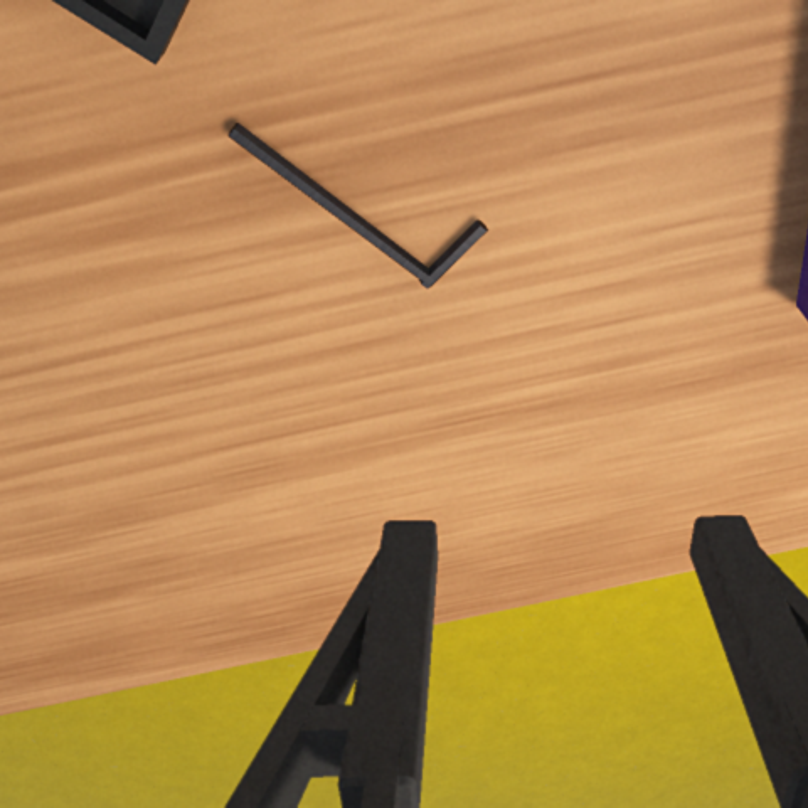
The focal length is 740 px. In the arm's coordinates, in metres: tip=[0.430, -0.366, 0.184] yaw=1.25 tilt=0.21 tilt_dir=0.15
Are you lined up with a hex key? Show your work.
Hex key: pixel (354, 217)
Spot straight below the gripper: (465, 114)
Error right in the image ≈ -0.034 m
Error up in the image ≈ -0.027 m
Image right, in the arm's axes = (cos(yaw), sin(yaw)) = (cos(1.25), sin(1.25)) = (0.315, 0.949)
Image up, in the arm's axes = (-sin(yaw), cos(yaw)) = (-0.949, 0.315)
Move = error right × image right + error up × image up = -0.034 × (0.315, 0.949) + (-0.027) × (-0.949, 0.315) = (0.015, -0.041) m
Goal = tip + move = (0.430, -0.366) + (0.015, -0.041) = (0.445, -0.407) m
Distance to move = √(0.015² + (-0.041)²) = 0.044 m
Lined up (within 0.02 m)? 0.044 ≥ 0.02, so no
